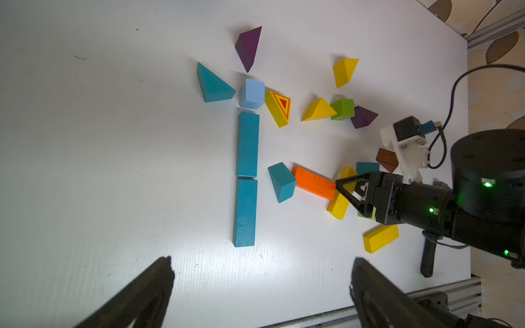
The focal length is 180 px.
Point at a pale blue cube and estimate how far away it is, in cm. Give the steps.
Pixel: (252, 89)
Edge pixels: (240, 93), (264, 95)
Size in pixels = √((264 - 240)² + (95 - 93)²) = 24 px
True size ≈ 3.5 cm
Depth = focal length × true size / size in pixels = 180 × 3.5 / 24 = 26.2 cm
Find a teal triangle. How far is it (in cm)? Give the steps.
Pixel: (216, 89)
Edge pixels: (203, 95), (217, 76)
Size in pixels = √((217 - 203)² + (95 - 76)²) = 24 px
True size ≈ 3.1 cm
Depth = focal length × true size / size in pixels = 180 × 3.1 / 24 = 23.2 cm
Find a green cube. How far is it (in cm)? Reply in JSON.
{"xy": [343, 106], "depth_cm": 32.9}
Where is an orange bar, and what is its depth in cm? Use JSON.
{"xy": [310, 182], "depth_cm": 31.3}
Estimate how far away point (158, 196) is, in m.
0.233
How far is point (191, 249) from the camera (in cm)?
24.6
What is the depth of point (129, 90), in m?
0.227
